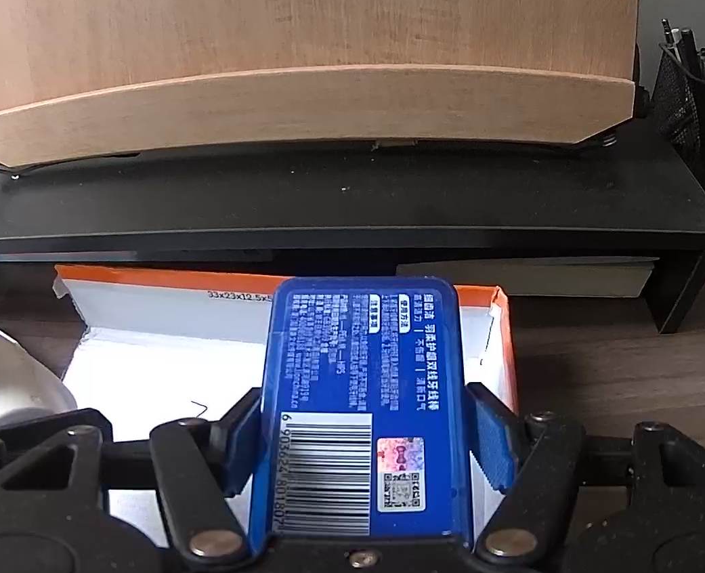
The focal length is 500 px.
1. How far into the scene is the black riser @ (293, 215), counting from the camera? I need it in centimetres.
21.3 centimetres
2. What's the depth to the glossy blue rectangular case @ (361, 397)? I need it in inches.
4.8 inches
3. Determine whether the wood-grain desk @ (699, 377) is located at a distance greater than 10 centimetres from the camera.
Yes
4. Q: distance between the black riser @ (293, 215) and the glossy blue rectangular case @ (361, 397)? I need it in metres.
0.111 metres
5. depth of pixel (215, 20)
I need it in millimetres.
217 millimetres
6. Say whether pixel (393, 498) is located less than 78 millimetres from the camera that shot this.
No
